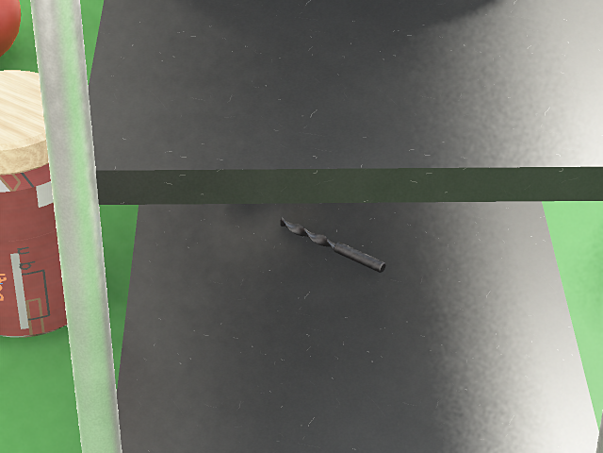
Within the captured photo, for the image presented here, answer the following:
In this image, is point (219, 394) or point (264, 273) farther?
point (264, 273)

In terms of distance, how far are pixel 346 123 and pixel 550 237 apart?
238 millimetres

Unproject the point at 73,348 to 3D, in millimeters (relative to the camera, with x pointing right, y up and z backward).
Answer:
(-78, -42, -527)

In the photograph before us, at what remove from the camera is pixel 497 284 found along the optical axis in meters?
0.67

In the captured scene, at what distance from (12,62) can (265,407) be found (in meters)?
0.33

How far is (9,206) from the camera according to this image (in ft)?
2.02

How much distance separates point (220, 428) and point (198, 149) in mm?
144

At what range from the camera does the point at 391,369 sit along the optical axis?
0.63m

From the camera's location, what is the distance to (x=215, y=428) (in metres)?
0.60

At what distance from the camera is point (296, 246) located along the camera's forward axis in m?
0.69

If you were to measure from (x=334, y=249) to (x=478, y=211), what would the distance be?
0.07 metres

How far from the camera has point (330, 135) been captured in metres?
0.51

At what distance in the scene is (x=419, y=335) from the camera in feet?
2.11

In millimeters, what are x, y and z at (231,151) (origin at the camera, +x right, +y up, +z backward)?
(-23, 24, -498)

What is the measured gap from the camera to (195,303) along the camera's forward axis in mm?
661

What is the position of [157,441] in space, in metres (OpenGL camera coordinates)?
(-0.056, -0.083, -0.593)

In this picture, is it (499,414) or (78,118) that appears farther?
(499,414)

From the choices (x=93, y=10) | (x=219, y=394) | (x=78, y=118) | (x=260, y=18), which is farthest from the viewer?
(x=93, y=10)

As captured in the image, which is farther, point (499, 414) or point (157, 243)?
point (157, 243)

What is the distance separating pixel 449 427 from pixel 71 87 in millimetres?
223

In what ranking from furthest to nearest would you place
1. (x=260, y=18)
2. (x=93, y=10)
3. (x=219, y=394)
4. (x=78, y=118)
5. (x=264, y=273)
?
1. (x=93, y=10)
2. (x=264, y=273)
3. (x=219, y=394)
4. (x=260, y=18)
5. (x=78, y=118)

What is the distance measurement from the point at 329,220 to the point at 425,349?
0.10m

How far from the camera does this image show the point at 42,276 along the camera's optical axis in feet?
2.10
